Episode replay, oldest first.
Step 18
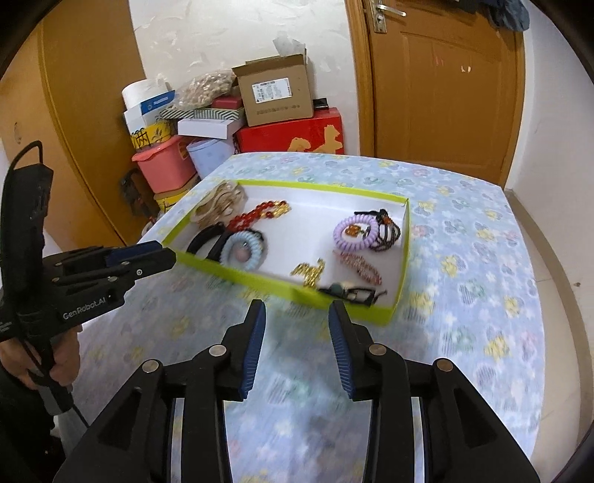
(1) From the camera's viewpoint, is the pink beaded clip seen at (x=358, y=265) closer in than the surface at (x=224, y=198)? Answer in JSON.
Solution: {"value": true}
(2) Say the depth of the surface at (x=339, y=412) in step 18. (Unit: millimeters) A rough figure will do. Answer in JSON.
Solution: {"value_mm": 137}
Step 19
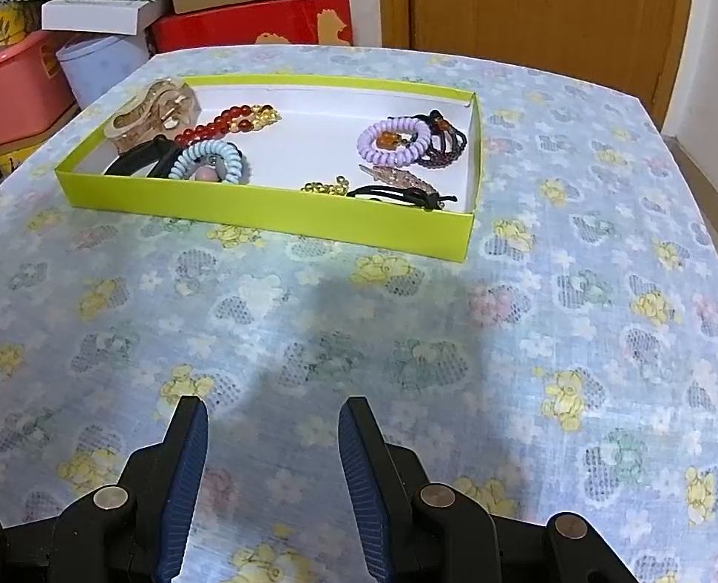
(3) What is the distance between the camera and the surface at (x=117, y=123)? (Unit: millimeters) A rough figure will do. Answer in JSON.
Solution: {"value_mm": 304}
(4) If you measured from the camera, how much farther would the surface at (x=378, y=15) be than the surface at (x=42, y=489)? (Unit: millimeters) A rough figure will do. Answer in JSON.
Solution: {"value_mm": 777}
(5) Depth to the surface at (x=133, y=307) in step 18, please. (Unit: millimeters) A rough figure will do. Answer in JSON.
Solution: {"value_mm": 235}
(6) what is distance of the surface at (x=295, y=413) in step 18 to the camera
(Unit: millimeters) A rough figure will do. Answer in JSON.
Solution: {"value_mm": 142}
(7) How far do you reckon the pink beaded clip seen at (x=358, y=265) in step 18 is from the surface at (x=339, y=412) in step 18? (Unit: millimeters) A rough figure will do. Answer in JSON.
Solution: {"value_mm": 141}
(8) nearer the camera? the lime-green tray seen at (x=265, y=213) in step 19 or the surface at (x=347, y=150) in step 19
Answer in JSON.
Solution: {"value": "lime-green tray seen at (x=265, y=213) in step 19"}
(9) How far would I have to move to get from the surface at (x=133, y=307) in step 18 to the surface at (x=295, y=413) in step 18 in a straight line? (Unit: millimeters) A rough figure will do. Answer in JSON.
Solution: {"value_mm": 235}
